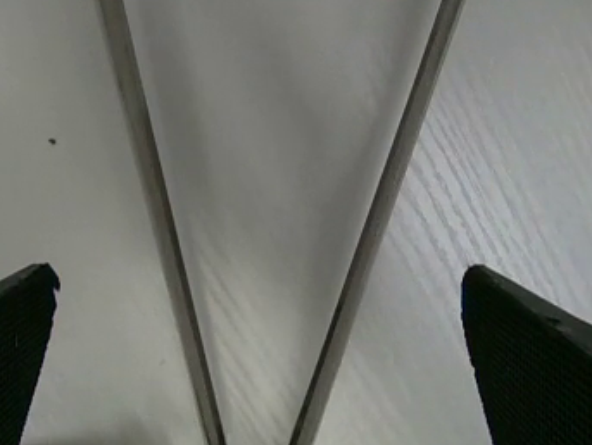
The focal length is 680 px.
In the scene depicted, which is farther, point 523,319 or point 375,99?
point 375,99

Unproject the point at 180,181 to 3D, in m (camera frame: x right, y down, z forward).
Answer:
(-0.039, -0.014, 0.225)

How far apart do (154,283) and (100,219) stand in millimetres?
28

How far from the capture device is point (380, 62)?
218 mm

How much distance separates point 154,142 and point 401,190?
8.4cm

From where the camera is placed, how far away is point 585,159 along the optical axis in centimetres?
22.7

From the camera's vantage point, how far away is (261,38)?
216 millimetres

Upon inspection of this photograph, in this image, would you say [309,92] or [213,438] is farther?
[213,438]

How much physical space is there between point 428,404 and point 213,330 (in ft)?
0.263

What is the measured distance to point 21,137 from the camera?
0.723 ft

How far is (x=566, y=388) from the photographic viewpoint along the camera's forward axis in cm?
10.1

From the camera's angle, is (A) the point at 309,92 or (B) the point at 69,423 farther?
(B) the point at 69,423

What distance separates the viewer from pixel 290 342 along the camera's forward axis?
0.237m

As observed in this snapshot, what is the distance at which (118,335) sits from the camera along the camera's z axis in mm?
235

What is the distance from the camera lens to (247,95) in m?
0.219

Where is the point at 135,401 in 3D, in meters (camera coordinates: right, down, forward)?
(-0.057, 0.063, 0.241)

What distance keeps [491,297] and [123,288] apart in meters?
0.139

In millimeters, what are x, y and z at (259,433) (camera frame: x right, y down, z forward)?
(-13, 75, 244)

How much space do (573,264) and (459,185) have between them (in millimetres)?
48

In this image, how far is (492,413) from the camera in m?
0.132

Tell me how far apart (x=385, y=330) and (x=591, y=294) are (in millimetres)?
71

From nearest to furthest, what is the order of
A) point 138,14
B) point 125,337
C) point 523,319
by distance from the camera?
point 523,319, point 138,14, point 125,337

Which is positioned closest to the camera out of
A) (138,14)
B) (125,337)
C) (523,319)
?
(523,319)
